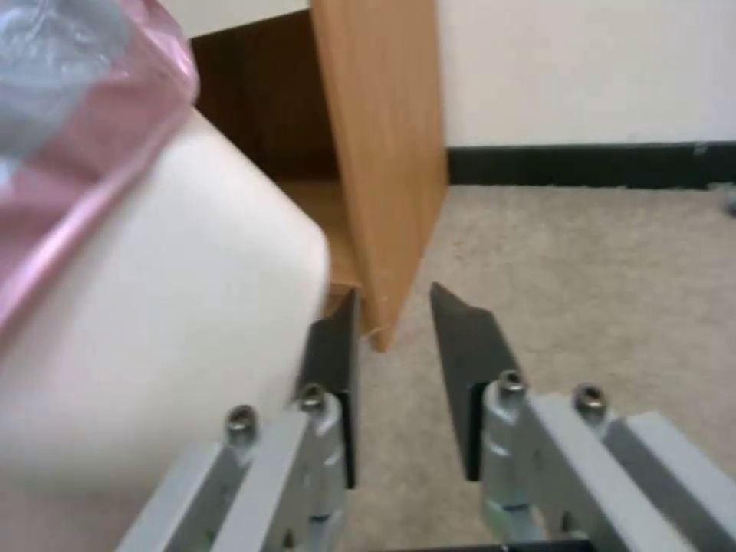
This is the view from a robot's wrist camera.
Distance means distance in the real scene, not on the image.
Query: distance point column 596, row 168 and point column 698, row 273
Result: My estimate is 210 millimeters.
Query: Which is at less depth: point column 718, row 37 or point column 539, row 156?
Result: Pretty sure it's point column 718, row 37.
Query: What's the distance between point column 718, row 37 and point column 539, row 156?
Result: My estimate is 241 millimeters.
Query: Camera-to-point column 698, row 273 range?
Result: I'd say 457 millimeters.
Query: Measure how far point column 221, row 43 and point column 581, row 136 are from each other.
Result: roughly 641 millimeters
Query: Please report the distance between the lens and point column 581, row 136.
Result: 614 millimeters, roughly.
